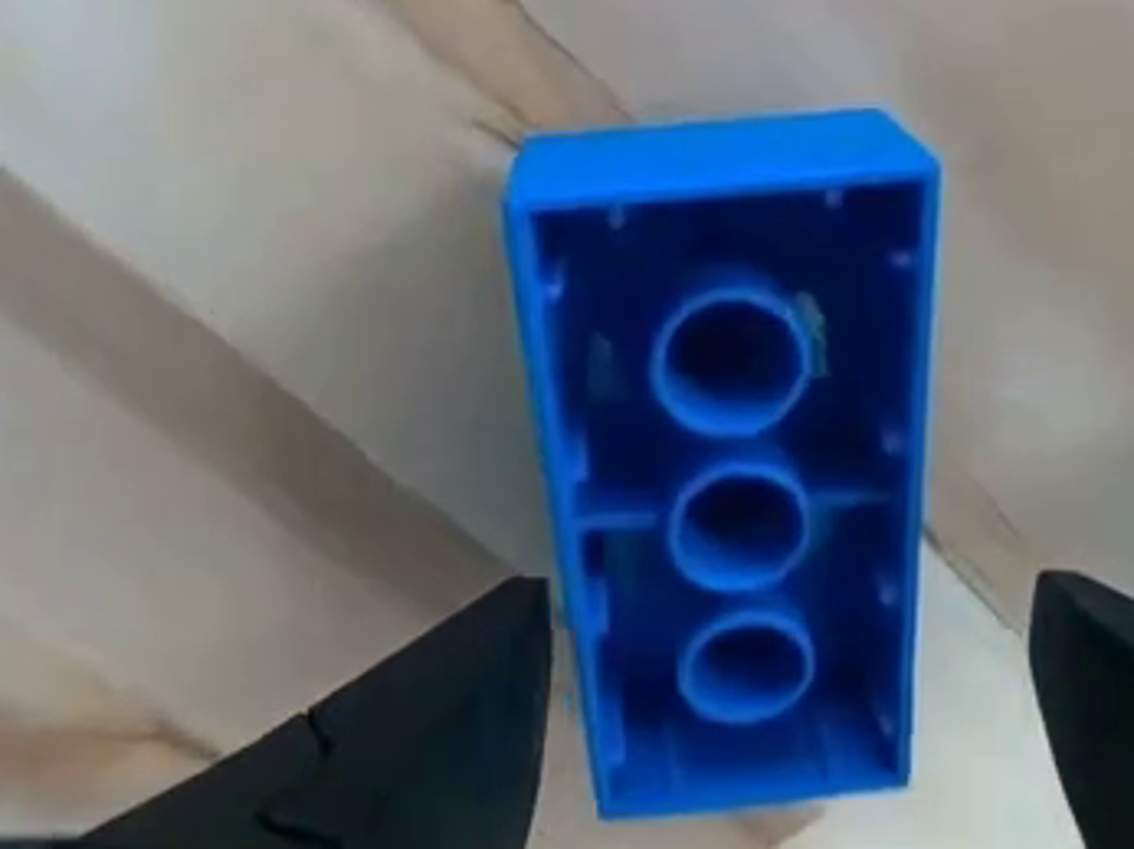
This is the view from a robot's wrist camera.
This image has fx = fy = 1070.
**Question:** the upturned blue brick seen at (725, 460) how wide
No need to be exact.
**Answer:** ~0.03 m

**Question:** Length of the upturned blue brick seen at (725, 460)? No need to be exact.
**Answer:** ~0.07 m

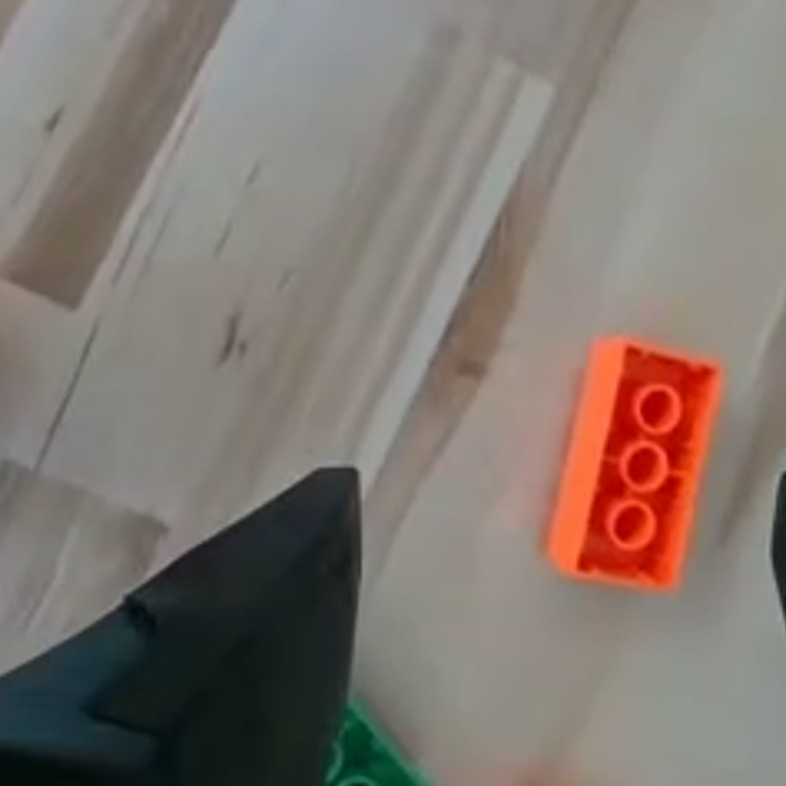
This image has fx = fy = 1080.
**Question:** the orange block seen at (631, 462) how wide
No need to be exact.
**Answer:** ~0.04 m

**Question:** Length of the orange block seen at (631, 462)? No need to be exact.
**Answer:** ~0.07 m

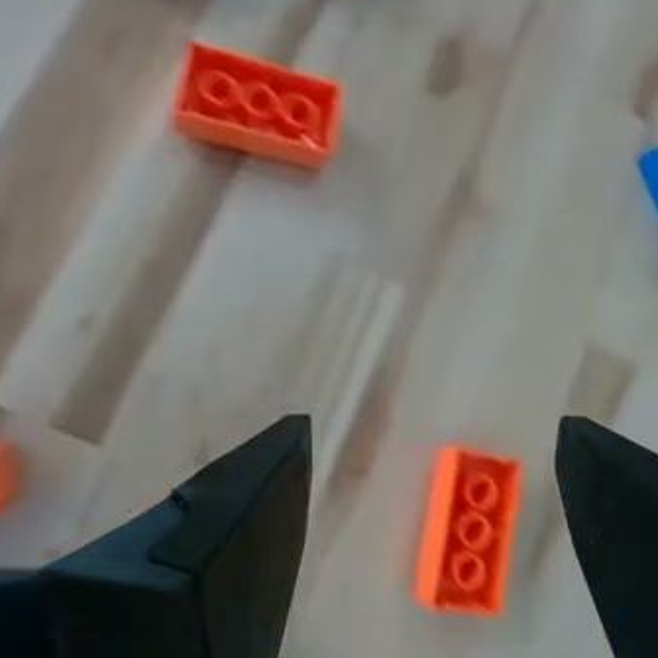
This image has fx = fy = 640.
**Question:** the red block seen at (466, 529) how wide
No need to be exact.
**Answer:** ~0.04 m

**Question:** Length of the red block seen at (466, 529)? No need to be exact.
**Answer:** ~0.07 m

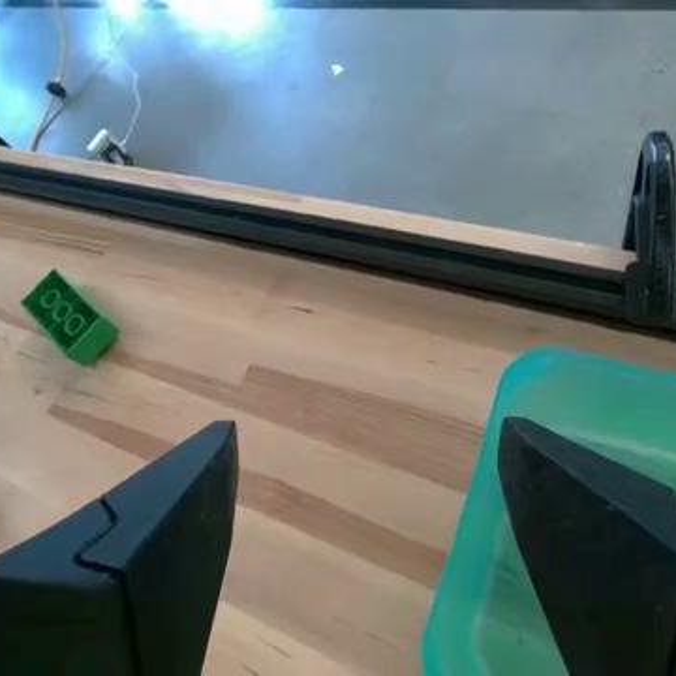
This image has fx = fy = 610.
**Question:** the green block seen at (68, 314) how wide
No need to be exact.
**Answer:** ~0.03 m

